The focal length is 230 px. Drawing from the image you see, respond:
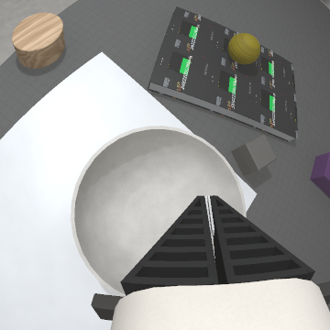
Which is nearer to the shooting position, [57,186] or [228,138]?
[57,186]

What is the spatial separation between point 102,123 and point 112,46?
4.07 inches

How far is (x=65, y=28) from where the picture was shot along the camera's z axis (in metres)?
0.24

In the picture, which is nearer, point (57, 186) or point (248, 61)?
point (57, 186)

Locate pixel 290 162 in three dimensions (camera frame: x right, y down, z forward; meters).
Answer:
(0.175, -0.003, 0.288)

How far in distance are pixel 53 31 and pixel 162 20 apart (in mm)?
154

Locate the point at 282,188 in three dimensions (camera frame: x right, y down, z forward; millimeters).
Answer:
(154, 31, 274)

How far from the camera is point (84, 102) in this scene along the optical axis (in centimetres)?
22.8

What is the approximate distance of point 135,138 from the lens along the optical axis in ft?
0.64

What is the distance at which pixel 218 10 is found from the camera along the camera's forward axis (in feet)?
1.05

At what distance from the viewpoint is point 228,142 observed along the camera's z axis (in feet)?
0.87

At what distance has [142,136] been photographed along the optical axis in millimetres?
196

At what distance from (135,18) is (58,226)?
0.27 m

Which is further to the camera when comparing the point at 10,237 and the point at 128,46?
the point at 128,46

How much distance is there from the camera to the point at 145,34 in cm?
26.8

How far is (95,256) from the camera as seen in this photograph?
17.1cm

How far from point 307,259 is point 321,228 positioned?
2.17 inches
